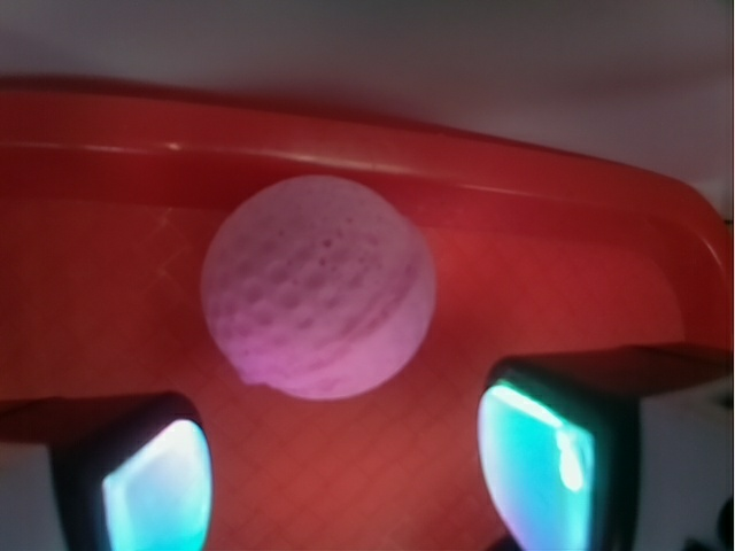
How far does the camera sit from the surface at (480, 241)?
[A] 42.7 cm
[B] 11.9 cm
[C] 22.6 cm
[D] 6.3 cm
[B]
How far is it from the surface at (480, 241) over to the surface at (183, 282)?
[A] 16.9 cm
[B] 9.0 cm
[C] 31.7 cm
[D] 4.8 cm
[B]
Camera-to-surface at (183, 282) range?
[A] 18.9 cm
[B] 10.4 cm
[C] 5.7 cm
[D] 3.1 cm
[B]
